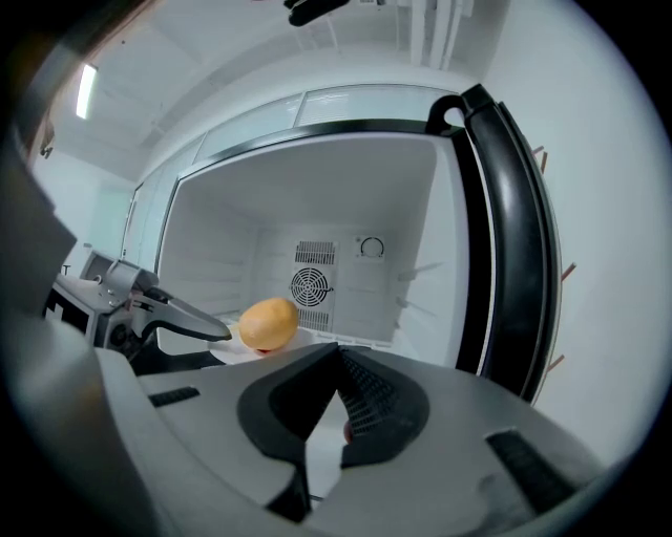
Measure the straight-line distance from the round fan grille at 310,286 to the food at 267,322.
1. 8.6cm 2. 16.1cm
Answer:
2. 16.1cm
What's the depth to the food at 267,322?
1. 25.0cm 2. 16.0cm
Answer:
2. 16.0cm
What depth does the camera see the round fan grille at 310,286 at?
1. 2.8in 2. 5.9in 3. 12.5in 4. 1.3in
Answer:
3. 12.5in
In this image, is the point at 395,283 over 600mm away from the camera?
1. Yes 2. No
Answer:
2. No
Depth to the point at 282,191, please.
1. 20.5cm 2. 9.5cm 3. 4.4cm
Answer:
1. 20.5cm
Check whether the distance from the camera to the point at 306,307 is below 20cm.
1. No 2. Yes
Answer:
1. No
